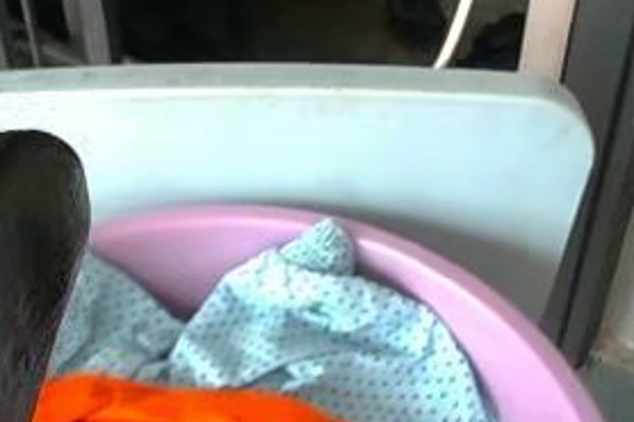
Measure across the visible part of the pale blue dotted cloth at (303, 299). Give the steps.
Real size ≈ 8.4 cm
Endpoints: (279, 391), (325, 219)
Size in the image = √((325 - 279)² + (391 - 219)²) = 178 px
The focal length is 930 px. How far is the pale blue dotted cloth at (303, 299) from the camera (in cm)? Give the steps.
Depth = focal length × real size / size in the image = 930 × 8.4 / 178 = 43.9 cm
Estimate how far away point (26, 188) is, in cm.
8.7
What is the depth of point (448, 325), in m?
0.438
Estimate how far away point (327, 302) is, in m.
0.437
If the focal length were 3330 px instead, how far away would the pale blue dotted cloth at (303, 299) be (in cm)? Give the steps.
Depth = focal length × real size / size in the image = 3330 × 8.4 / 178 = 157.1 cm
